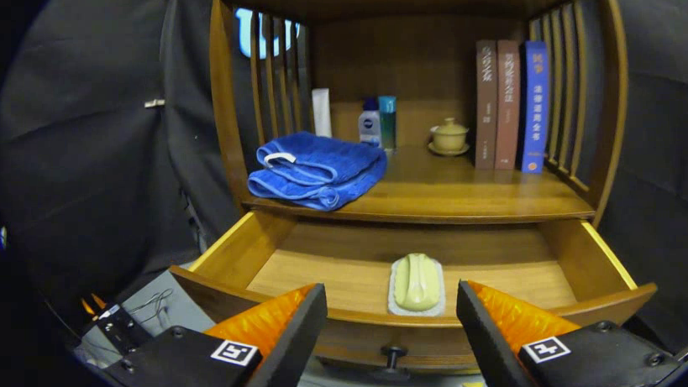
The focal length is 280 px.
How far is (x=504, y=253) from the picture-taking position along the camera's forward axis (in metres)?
0.379

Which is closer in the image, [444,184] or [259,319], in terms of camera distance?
[259,319]

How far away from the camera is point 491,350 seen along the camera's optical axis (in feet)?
0.250

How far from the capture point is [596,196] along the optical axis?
250 millimetres

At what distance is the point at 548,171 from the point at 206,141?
4.275 feet

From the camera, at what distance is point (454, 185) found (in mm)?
405

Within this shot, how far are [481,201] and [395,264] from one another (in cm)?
16.0

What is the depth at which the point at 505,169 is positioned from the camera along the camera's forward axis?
43.6 cm

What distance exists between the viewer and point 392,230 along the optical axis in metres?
0.495

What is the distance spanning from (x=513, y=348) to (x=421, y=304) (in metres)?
0.242

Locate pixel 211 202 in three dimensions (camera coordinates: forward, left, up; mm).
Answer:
(1299, 684, -65)

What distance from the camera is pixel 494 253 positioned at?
15.23 inches

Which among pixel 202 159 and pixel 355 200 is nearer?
pixel 355 200

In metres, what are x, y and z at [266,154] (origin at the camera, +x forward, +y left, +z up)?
(0.433, 0.127, 0.071)

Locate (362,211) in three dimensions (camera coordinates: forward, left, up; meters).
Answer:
(0.357, -0.023, -0.028)

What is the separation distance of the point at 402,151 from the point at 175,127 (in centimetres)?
111.2

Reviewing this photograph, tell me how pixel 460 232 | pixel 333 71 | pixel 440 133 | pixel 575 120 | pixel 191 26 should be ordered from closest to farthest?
pixel 575 120 < pixel 460 232 < pixel 440 133 < pixel 333 71 < pixel 191 26

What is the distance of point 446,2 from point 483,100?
0.237m

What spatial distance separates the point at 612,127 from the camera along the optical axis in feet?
0.648

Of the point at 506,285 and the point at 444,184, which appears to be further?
the point at 444,184

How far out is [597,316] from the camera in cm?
14.0

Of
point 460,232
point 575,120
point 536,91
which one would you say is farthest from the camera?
point 460,232

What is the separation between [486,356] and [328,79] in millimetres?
669
